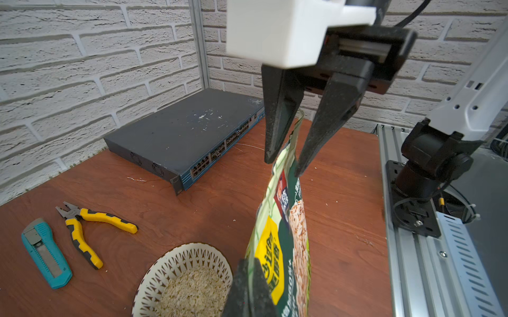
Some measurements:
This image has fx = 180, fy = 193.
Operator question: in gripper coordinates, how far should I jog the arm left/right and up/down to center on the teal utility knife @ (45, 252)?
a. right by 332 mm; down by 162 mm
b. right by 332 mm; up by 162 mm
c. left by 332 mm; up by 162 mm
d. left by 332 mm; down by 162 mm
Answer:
d. left by 332 mm; down by 162 mm
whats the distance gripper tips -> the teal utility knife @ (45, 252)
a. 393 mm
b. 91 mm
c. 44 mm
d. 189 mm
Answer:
a. 393 mm
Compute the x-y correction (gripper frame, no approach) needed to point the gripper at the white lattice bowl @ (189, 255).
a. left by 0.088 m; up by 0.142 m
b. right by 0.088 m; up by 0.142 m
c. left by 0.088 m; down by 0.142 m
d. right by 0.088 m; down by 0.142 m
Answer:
c. left by 0.088 m; down by 0.142 m
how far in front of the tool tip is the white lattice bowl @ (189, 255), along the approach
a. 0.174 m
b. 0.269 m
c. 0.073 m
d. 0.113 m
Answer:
d. 0.113 m
